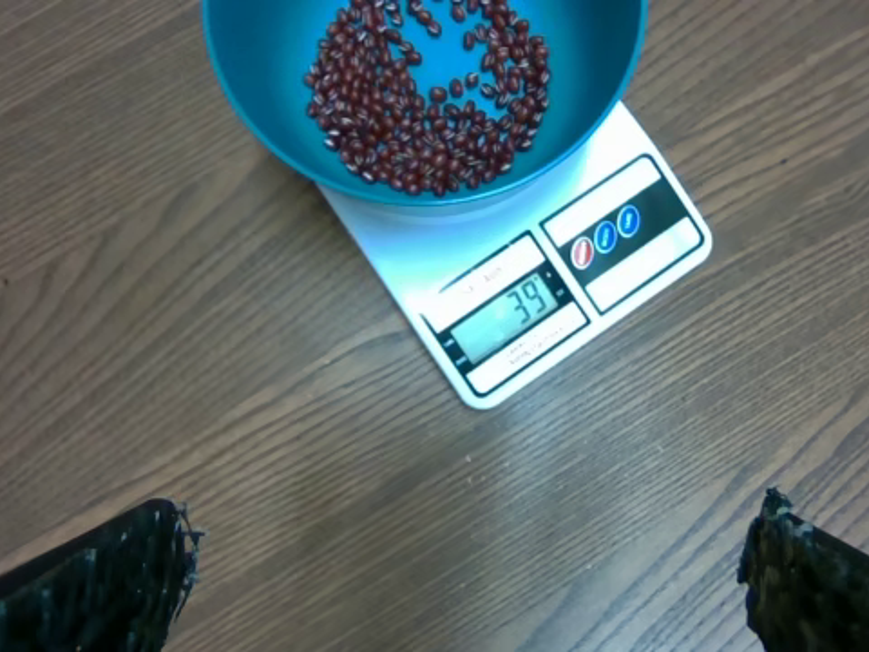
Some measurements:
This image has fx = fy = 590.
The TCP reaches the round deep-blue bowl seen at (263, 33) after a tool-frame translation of 3.5 inches left, 3.0 inches up and 8.2 inches forward.
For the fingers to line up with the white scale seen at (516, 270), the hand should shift 0.9 inches right.
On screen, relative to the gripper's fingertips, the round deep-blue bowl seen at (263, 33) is higher.
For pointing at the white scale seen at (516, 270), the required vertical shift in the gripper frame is down.
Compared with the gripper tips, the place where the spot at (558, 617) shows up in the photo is lower.
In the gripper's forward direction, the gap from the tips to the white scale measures 7.9 inches.
